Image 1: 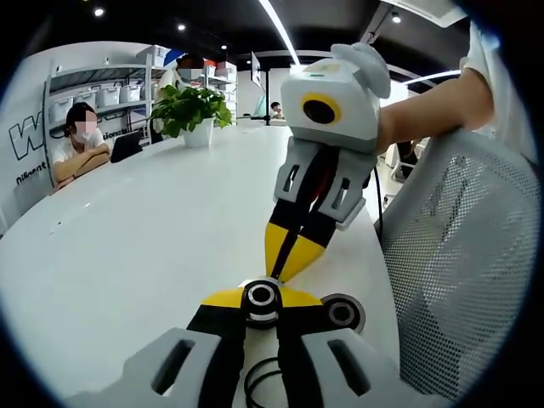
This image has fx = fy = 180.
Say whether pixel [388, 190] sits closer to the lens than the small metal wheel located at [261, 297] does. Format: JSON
{"result": false}
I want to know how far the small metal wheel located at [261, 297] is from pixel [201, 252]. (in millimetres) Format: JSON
{"result_mm": 95}
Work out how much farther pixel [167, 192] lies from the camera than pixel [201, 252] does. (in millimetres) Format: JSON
{"result_mm": 133}
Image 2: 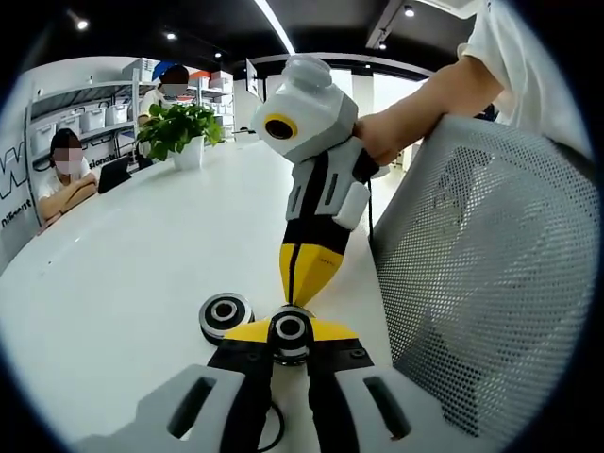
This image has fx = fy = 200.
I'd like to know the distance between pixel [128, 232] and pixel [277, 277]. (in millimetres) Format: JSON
{"result_mm": 301}
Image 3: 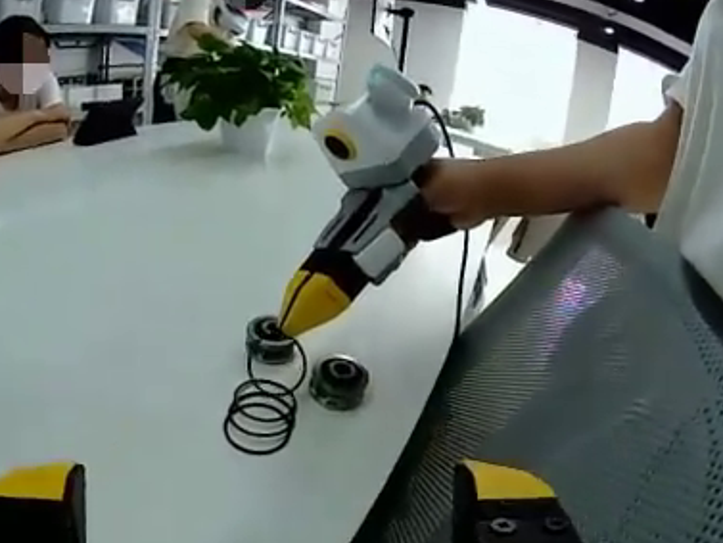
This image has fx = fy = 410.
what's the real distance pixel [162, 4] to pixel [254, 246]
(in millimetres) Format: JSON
{"result_mm": 2764}
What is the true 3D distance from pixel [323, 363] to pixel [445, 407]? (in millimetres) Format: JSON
{"result_mm": 110}
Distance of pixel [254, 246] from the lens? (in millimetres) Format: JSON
{"result_mm": 486}
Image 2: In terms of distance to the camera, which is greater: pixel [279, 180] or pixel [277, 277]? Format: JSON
{"result": "pixel [279, 180]"}
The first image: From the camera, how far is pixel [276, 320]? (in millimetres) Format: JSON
{"result_mm": 118}
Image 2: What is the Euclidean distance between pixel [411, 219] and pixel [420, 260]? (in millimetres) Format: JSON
{"result_mm": 54}
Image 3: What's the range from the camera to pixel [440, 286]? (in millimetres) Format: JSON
{"result_mm": 490}
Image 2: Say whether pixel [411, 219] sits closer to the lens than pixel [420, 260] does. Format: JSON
{"result": false}
